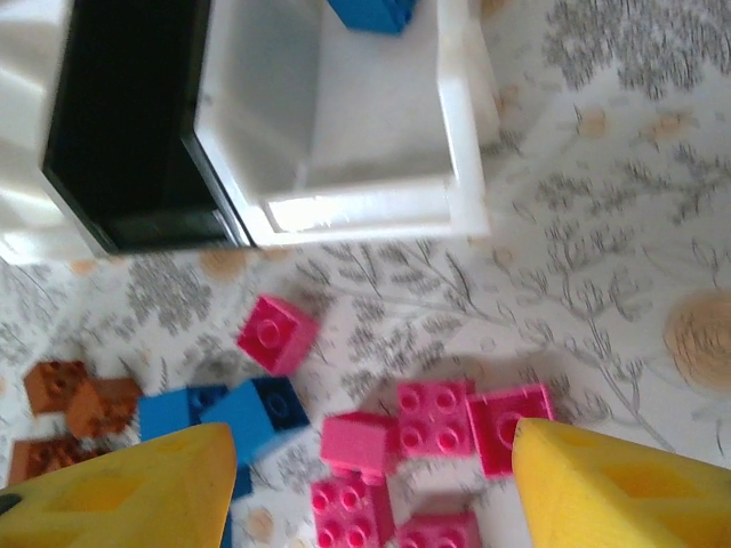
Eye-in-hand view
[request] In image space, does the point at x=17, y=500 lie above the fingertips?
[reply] nope
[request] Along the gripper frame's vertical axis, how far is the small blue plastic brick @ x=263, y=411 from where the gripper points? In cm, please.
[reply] 7.9 down
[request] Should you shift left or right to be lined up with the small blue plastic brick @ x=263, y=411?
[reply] left
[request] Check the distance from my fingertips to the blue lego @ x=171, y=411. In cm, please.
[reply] 18.6
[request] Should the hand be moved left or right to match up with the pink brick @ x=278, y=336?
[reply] left
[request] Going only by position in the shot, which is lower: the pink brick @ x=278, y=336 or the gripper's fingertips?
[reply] the gripper's fingertips
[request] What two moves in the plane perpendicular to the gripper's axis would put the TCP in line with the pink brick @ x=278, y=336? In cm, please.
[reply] 4.7 left and 5.5 down
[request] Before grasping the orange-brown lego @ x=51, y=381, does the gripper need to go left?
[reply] yep
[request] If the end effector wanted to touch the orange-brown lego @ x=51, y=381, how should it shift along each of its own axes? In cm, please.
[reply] 21.2 left, 11.8 down and 16.9 forward
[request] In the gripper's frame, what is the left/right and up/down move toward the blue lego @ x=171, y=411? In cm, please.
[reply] 10.7 left and 9.7 down
